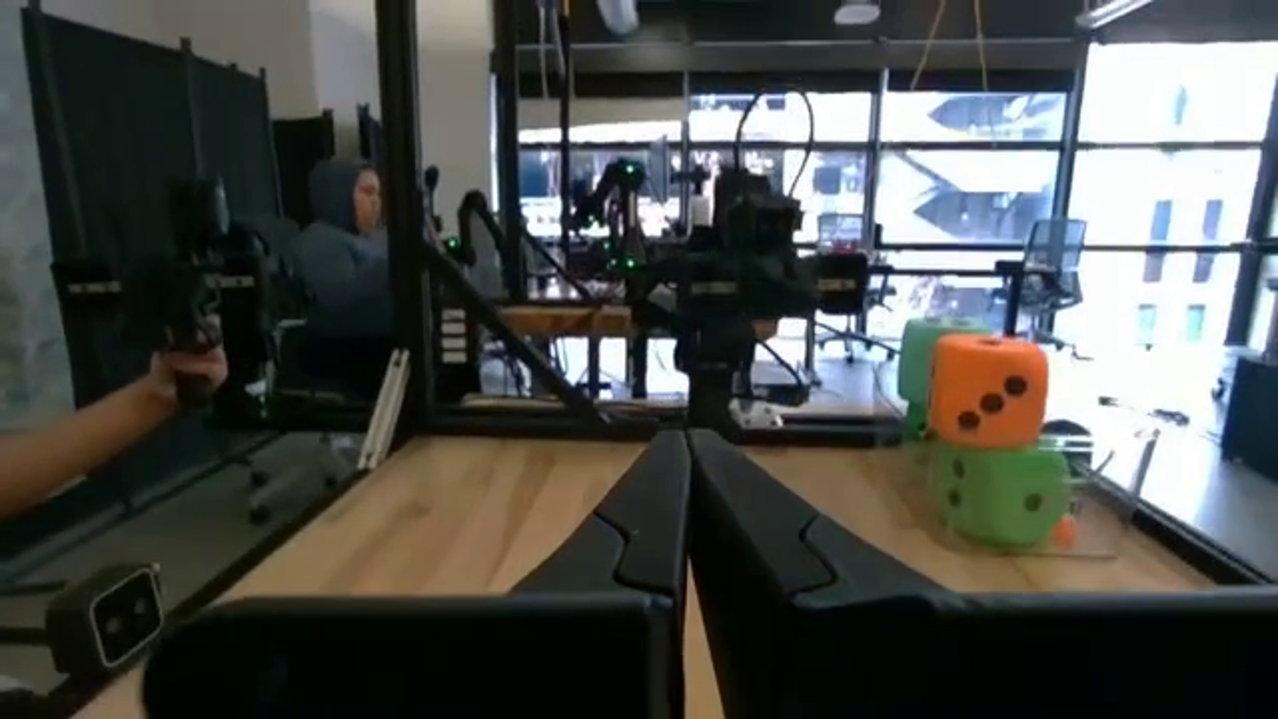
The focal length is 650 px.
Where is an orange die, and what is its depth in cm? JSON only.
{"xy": [987, 410], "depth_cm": 51.8}
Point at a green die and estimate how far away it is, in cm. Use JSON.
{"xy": [1001, 488], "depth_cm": 52.3}
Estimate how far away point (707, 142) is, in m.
4.56
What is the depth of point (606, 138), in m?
4.62
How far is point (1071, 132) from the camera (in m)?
4.31
